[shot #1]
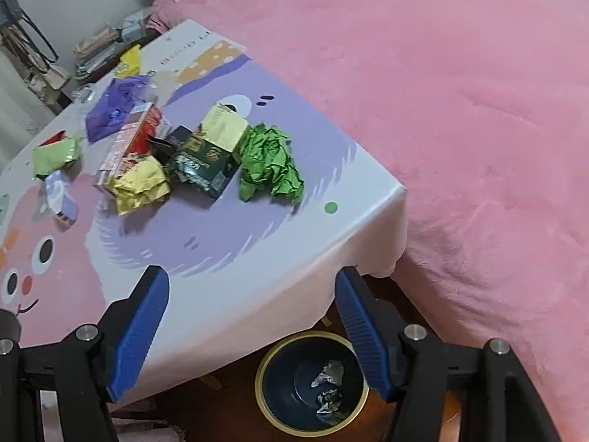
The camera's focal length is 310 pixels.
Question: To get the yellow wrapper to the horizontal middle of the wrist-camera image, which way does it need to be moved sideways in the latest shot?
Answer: right

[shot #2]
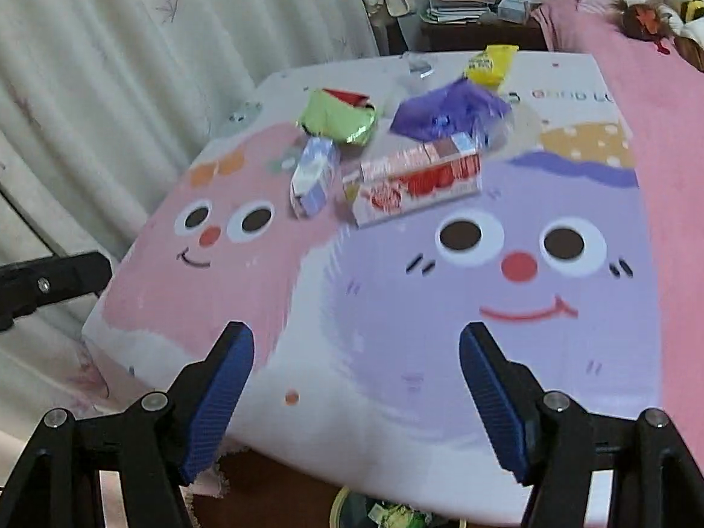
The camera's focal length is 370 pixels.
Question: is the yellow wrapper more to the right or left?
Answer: right

